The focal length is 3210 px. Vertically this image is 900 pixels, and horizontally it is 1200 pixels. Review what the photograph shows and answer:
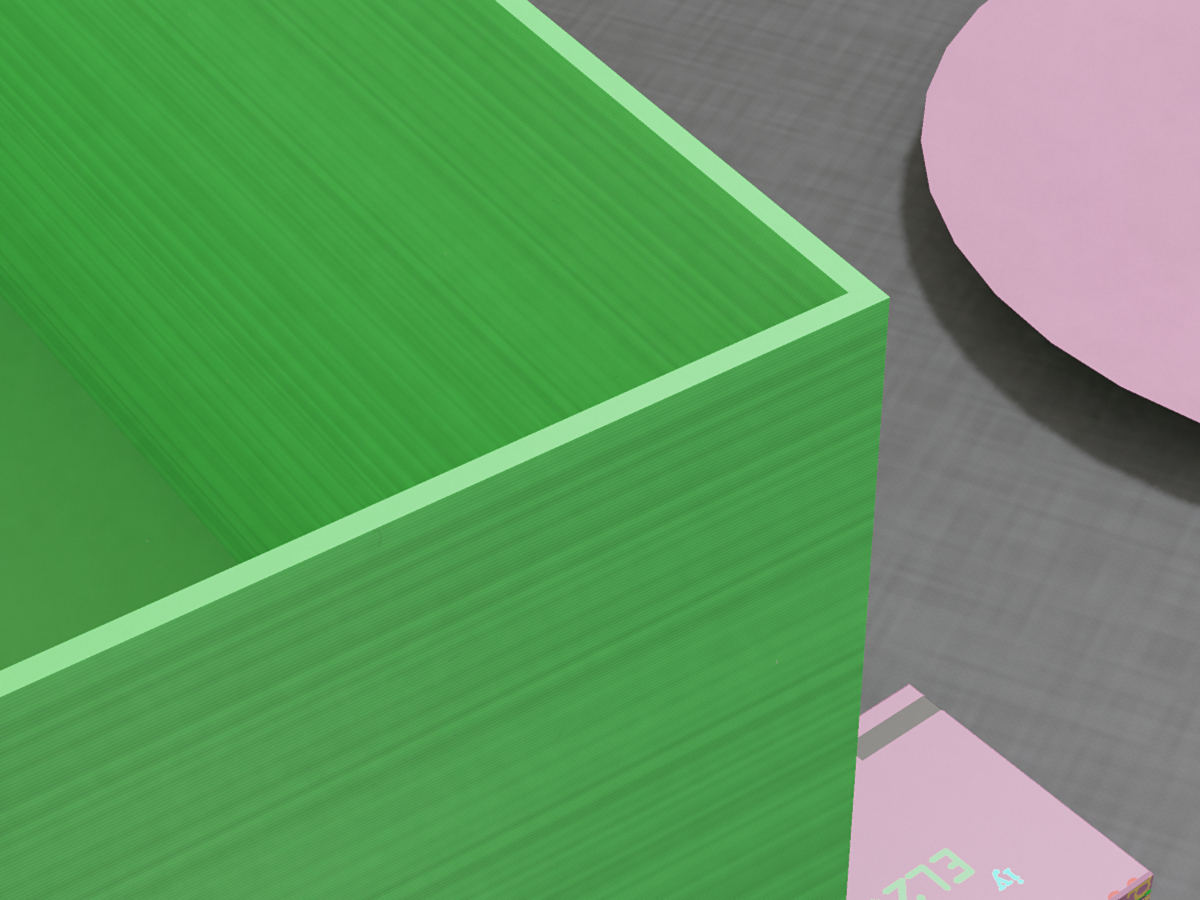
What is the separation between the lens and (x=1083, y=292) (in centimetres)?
80.2

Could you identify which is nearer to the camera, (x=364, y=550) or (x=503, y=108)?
(x=364, y=550)

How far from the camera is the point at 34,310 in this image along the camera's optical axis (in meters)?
0.800

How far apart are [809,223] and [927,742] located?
0.217 meters

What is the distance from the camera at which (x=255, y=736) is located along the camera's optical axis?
43.9 cm

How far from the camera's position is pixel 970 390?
794 millimetres

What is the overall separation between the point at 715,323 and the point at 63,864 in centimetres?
13.9

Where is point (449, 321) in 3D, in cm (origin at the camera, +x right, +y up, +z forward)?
(-2.8, 2.4, 59.1)

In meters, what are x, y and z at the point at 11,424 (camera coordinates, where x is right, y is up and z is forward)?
(-0.143, 0.006, 0.780)

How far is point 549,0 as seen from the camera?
0.926 meters

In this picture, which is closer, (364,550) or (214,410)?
(364,550)

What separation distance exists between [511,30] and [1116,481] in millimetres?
289

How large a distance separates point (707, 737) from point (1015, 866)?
0.157 metres

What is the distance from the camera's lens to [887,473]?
77.0 cm

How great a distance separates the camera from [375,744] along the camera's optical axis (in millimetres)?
455

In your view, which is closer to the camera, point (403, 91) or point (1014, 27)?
point (403, 91)

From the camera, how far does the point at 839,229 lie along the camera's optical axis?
33.20 inches

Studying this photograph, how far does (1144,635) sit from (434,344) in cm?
21.0

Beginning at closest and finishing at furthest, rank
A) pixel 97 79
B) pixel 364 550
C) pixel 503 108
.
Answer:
pixel 364 550
pixel 503 108
pixel 97 79

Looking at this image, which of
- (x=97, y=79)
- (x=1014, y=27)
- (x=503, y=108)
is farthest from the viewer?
(x=1014, y=27)

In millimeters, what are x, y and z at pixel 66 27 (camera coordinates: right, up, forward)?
(-117, 92, 702)

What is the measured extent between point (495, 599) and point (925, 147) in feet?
1.345

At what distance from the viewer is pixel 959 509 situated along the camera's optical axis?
760mm
